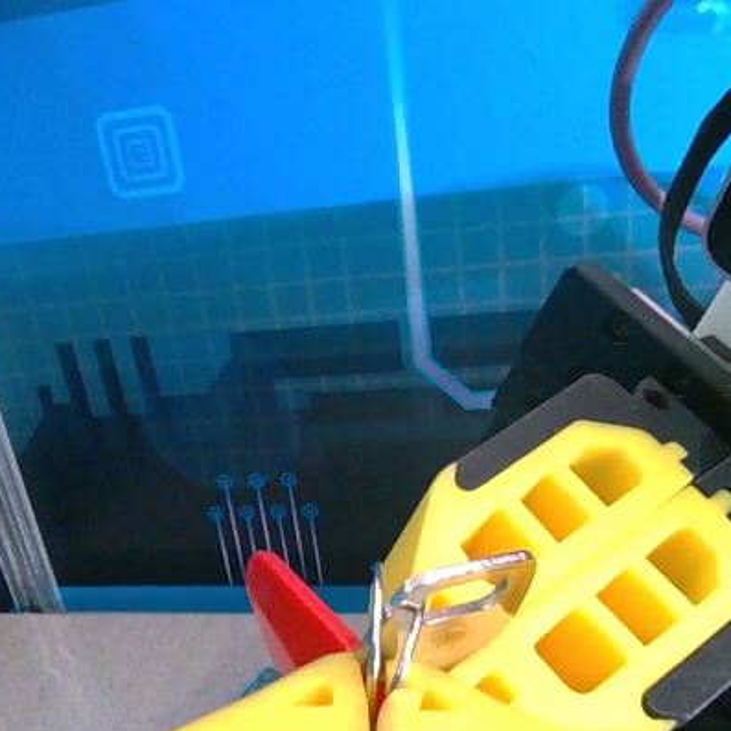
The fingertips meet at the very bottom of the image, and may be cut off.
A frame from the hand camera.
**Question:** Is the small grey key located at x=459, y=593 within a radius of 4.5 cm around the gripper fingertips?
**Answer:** Yes.

